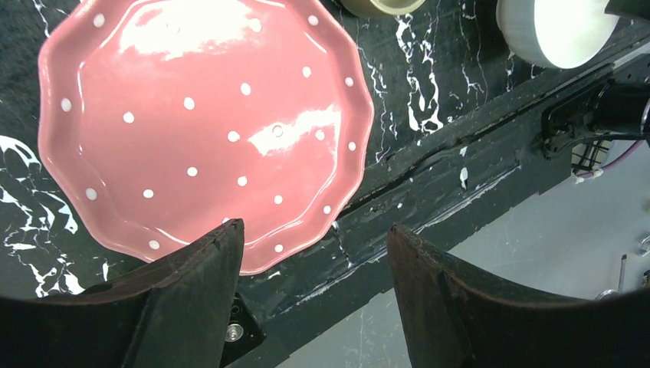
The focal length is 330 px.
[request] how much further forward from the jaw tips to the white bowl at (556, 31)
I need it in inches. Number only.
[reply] 8
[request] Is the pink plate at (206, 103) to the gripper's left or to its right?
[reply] left
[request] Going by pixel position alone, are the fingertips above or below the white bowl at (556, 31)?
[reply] below
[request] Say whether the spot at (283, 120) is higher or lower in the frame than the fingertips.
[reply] higher
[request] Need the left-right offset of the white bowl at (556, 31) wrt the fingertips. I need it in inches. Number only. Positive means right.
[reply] +8
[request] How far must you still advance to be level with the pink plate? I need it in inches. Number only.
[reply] 3
